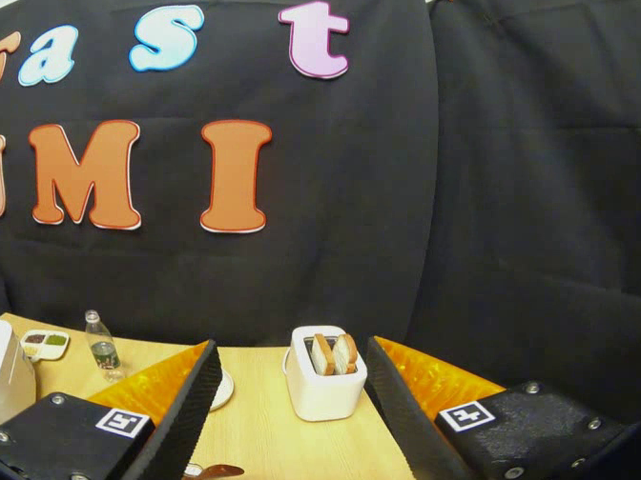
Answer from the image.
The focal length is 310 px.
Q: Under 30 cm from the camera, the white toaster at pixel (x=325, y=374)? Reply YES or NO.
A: NO
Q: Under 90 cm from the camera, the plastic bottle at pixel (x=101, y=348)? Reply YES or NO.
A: YES
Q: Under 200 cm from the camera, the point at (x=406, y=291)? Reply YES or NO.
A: YES
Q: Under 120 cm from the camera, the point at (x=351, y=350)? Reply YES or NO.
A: YES
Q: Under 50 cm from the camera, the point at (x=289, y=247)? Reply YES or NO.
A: NO
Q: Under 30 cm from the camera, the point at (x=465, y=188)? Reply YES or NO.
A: NO
